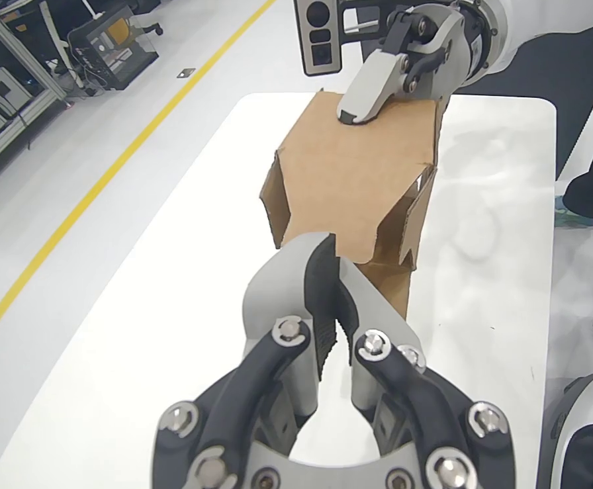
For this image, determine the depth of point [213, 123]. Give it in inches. ~76.8 inches
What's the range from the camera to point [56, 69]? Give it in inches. ~105.2 inches
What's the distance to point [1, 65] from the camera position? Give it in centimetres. ~248.5 centimetres
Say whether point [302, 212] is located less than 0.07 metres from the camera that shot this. no
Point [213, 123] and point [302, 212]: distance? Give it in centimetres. ~199.0 centimetres
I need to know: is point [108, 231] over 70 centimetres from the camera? yes
